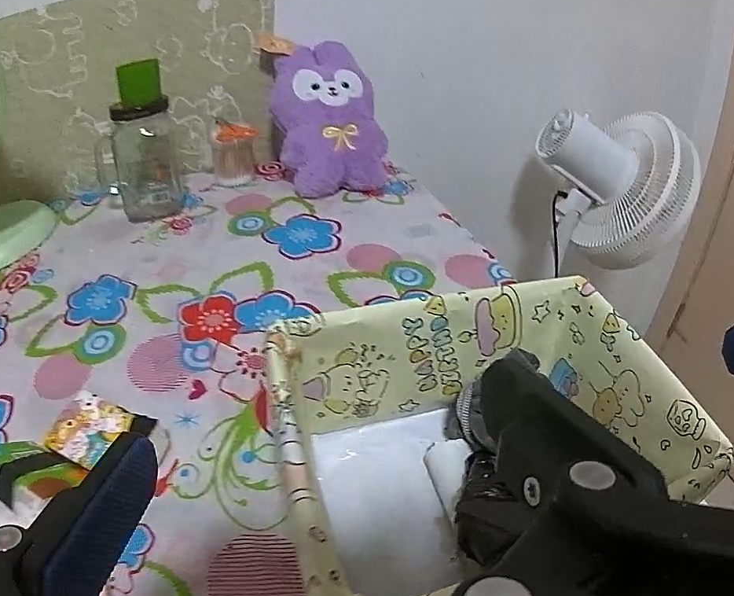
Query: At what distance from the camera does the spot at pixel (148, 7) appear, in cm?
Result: 51 centimetres from the camera.
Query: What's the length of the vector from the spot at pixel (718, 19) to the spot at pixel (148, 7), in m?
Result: Estimated: 1.18 metres.
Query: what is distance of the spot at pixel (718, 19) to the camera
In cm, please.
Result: Approximately 77 centimetres.
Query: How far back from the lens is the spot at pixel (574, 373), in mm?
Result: About 285 millimetres.
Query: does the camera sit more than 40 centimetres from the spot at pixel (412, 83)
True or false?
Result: True
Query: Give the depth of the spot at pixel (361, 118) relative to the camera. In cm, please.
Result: Looks like 58 centimetres.
